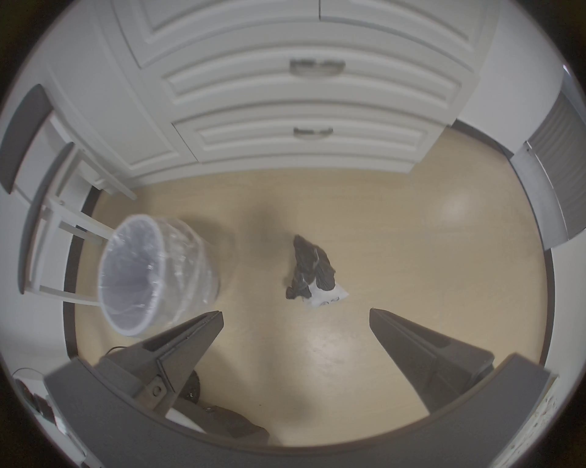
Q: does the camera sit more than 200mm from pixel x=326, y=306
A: yes
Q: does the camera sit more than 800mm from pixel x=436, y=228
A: no
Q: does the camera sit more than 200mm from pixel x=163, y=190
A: yes
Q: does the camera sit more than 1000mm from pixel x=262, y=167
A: no
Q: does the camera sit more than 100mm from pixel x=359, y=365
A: yes
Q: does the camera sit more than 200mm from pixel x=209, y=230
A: yes
